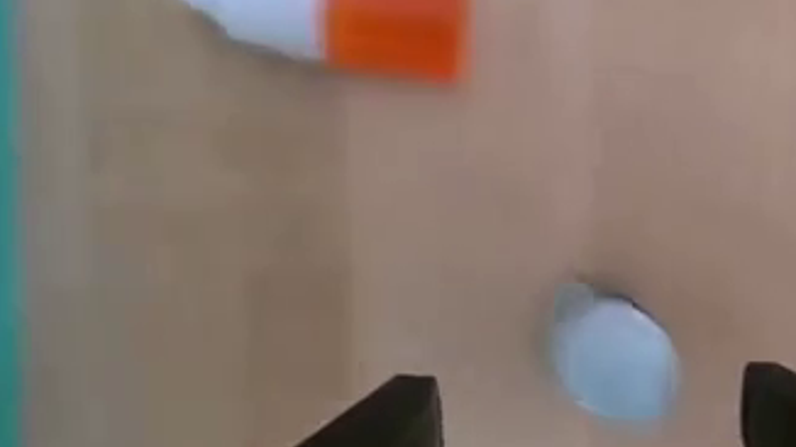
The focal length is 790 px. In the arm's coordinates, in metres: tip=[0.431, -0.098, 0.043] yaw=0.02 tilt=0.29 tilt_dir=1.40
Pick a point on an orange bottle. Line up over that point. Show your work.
Orange bottle: pixel (350, 10)
Where the gripper would land: (591, 388)
Gap right in the picture ≈ -0.037 m
Gap up in the picture ≈ 0.057 m
Picture right, in the arm's axes = (cos(yaw), sin(yaw)) = (cos(0.02), sin(0.02)) = (1.000, 0.020)
Picture up, in the arm's axes = (-sin(yaw), cos(yaw)) = (-0.020, 1.000)
Move = gap right * picture right + gap up * picture up = -0.037 * (1.000, 0.020) + 0.057 * (-0.020, 1.000) = (-0.038, 0.056) m
New position = tip + move = (0.431, -0.098) + (-0.038, 0.056) = (0.393, -0.042) m
Distance to move = sqrt((-0.038)^2 + 0.056^2) = 0.068 m
Already lined up (within 0.02 m)? 0.068 >= 0.02, so no
